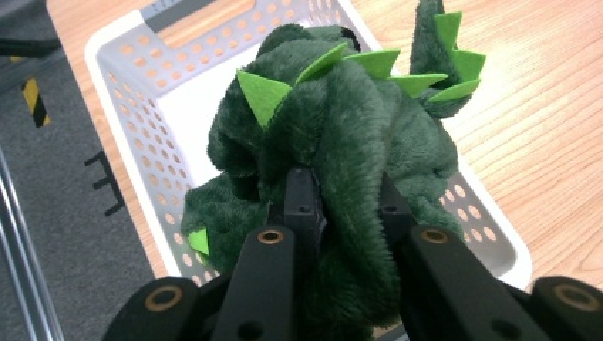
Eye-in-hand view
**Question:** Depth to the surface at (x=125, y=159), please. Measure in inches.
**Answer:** 7.4

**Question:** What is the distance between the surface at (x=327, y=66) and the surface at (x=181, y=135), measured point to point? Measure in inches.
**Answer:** 8.3

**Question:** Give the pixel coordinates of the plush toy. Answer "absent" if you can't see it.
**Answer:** (x=342, y=142)

